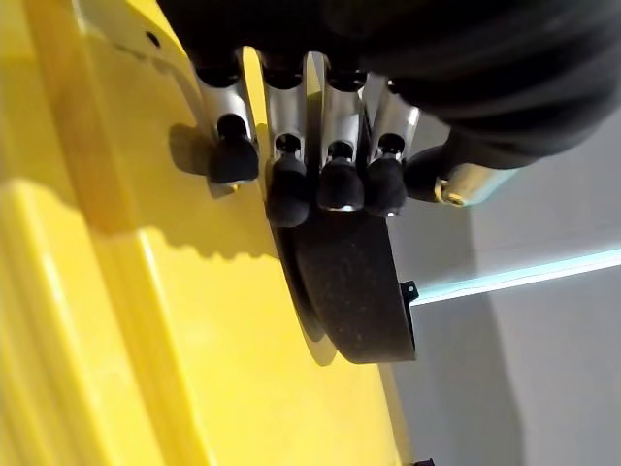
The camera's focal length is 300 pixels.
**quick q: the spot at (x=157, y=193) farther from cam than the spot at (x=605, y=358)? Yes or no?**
no

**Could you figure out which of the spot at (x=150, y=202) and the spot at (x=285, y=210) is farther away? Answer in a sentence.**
Depth comparison of the spot at (x=150, y=202) and the spot at (x=285, y=210): the farther is the spot at (x=285, y=210).

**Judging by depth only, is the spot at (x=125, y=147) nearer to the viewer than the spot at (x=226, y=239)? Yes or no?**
yes

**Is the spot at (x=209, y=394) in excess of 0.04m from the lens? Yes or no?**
yes

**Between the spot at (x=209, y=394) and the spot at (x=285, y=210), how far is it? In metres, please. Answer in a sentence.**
Measured point to point, the spot at (x=285, y=210) and the spot at (x=209, y=394) are 0.060m apart.

